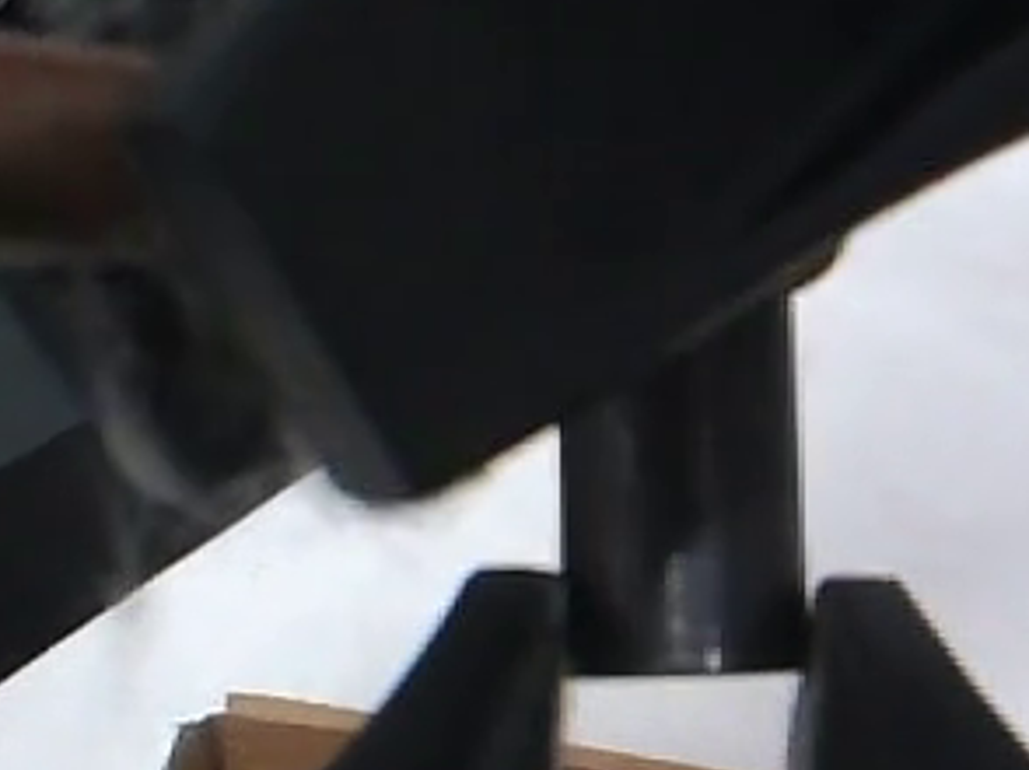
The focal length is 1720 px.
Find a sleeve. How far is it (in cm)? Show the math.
Location: (673, 470)
Edge pixels: (562, 492), (796, 482)
Apparent span = √((796 − 562)² + (492 − 482)²) = 234 px
Real span ≈ 1.6 cm
Distance = focal length × real span ÷ apparent span = 1720 × 1.6 ÷ 234 = 11.8 cm
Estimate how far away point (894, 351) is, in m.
0.524
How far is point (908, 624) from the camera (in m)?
0.108
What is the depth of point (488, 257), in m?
0.080
